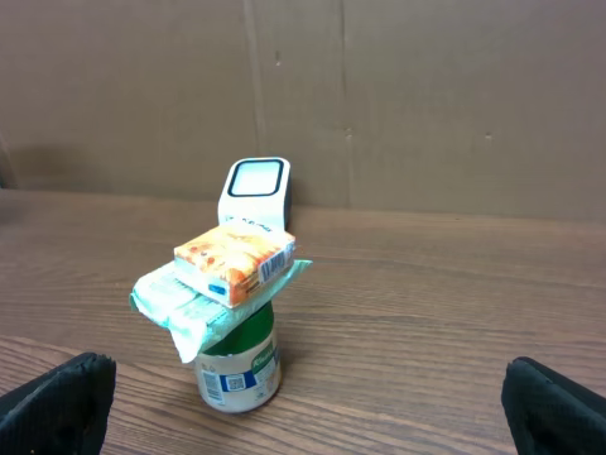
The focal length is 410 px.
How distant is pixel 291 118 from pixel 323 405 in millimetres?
438

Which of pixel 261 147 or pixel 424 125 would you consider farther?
pixel 261 147

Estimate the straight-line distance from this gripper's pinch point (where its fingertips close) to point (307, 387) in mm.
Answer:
254

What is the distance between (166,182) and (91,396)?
0.72m

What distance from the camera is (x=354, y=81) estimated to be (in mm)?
572

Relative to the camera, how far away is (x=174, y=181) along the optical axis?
2.496 ft

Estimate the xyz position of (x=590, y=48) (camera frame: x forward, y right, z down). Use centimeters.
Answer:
(46.3, 33.3, -20.7)

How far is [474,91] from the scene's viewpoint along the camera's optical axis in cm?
52.5

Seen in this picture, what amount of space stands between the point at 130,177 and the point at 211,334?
633 mm

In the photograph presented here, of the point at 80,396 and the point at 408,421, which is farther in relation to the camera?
the point at 408,421

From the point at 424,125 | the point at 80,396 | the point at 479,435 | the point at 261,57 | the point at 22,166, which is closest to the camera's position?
the point at 80,396

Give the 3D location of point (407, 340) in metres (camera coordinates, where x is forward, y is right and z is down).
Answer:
(0.370, 0.095, 0.102)

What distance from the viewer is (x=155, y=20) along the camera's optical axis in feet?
2.10

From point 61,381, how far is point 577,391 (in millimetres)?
96

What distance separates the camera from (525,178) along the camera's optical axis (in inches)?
21.51

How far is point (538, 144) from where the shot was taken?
0.52 metres

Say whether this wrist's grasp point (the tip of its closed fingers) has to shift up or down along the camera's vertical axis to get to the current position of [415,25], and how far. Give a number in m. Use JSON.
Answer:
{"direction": "up", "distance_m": 0.291}

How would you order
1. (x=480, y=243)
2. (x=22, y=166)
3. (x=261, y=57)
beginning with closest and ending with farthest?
(x=480, y=243) < (x=261, y=57) < (x=22, y=166)

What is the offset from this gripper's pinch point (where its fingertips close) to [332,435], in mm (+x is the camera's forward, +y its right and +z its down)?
(194, 20, 113)

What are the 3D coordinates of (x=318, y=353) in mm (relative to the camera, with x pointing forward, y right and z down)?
(366, 14, 112)

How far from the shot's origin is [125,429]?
30.9 centimetres

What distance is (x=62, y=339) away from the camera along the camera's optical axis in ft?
1.35

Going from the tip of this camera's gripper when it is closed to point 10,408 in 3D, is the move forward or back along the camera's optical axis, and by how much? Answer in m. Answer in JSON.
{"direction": "back", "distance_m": 0.028}

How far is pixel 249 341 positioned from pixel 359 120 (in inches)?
15.85

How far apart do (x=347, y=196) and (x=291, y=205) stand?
0.10 m

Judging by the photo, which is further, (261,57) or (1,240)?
(1,240)

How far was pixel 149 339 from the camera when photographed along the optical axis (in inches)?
15.80
